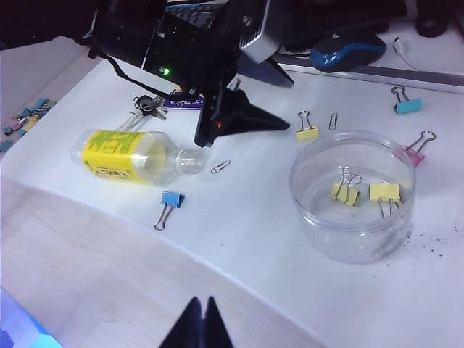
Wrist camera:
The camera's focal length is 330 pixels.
Operator: If this image were split down the middle into two tiles, which tile would lack the blue clip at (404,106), right or left?
Robot: Left.
Operator: With the camera's leftward direction counted as positive, is the sideways correction the gripper needs to line up with the blue mouse negative or positive?
Robot: Negative.
